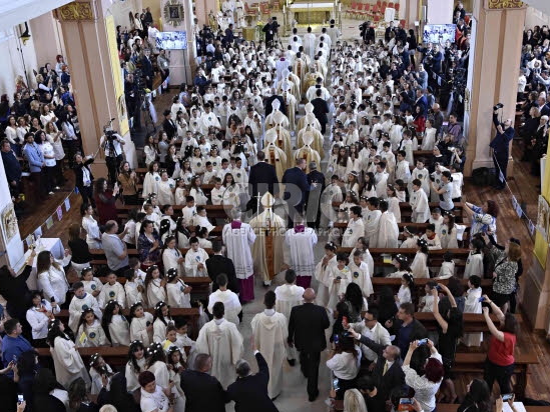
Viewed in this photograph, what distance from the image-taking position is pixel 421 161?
11539mm

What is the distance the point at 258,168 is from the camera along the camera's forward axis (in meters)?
12.1

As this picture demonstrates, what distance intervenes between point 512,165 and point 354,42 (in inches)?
410

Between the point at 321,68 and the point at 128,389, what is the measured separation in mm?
14329

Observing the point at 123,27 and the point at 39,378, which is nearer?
the point at 39,378

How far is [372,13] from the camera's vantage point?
3212 centimetres

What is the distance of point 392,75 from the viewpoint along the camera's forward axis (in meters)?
18.6

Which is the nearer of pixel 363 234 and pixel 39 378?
pixel 39 378

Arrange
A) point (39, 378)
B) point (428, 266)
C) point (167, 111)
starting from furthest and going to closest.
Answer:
point (167, 111) → point (428, 266) → point (39, 378)

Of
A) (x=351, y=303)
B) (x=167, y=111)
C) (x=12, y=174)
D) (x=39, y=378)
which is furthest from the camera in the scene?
(x=167, y=111)

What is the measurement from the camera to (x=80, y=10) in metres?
13.7

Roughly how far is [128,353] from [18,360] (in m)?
1.13

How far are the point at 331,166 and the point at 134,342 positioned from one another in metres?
6.83

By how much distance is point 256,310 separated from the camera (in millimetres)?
10046

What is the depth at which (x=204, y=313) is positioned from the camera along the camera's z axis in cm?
852

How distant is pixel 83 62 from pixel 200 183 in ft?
12.9

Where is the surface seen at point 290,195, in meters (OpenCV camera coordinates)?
(0.27, -0.19, 11.76)

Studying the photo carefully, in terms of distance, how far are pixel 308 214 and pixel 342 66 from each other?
830 cm

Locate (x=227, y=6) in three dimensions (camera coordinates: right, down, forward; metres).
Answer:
(-2.16, -9.17, 30.38)

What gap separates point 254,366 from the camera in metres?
8.93

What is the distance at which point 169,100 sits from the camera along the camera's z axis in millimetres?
21297

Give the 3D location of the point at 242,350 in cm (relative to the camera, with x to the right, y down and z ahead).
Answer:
(-38, 172, 783)

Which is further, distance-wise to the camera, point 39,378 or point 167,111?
point 167,111
